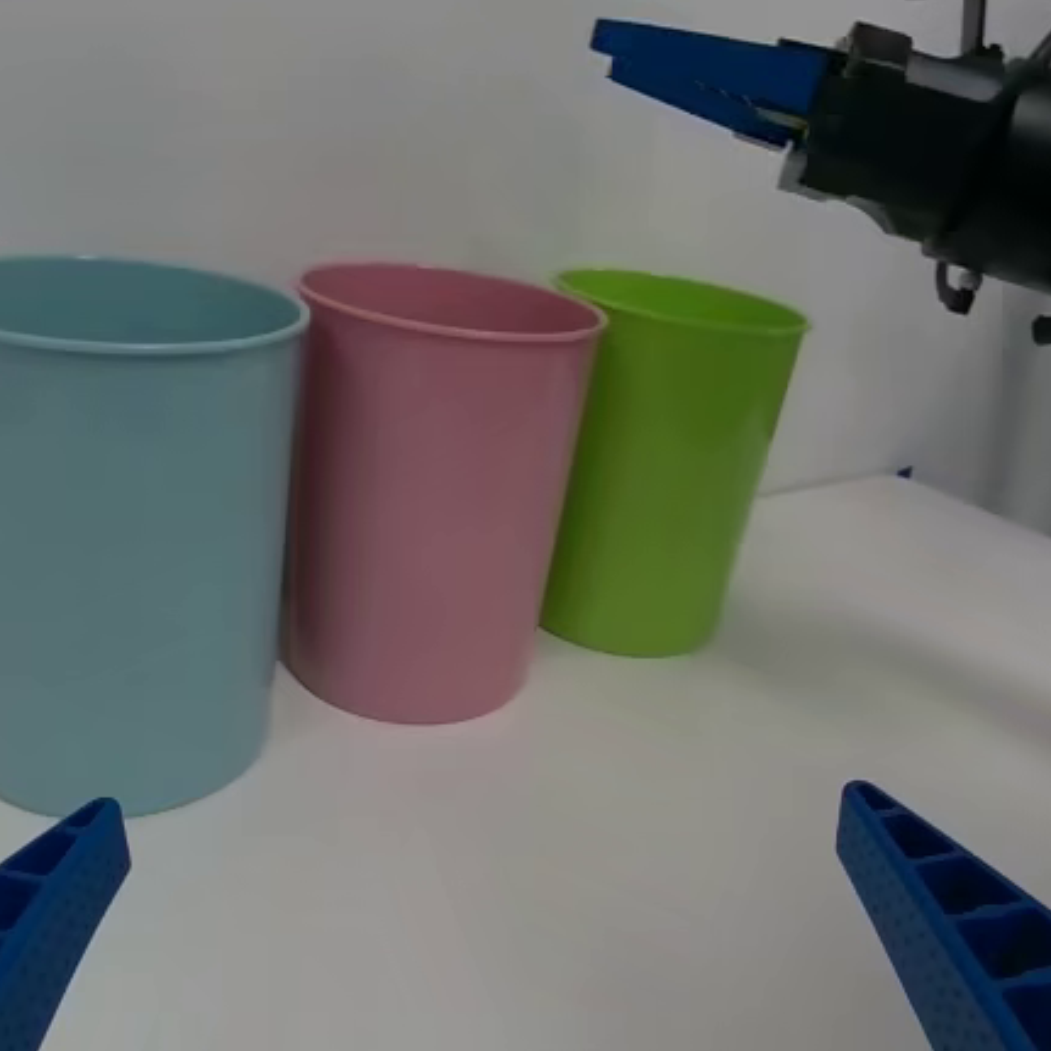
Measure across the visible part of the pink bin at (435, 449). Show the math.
True size: about 26.4 cm
Edge pixels: (405, 719), (455, 271)
Apparent size = sqrt((455 - 405)^2 + (719 - 271)^2) = 451 px
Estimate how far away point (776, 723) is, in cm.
55.7
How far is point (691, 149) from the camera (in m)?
0.698
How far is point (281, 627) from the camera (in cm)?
53.4
